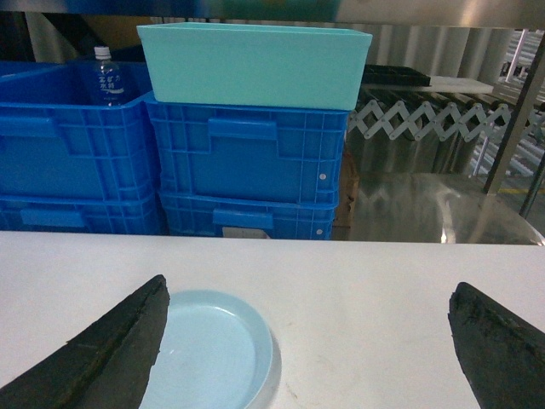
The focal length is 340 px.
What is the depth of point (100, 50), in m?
0.750
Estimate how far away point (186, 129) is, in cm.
53.1
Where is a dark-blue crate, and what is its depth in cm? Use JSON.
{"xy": [220, 151], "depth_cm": 54.5}
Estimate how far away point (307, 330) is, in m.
0.411
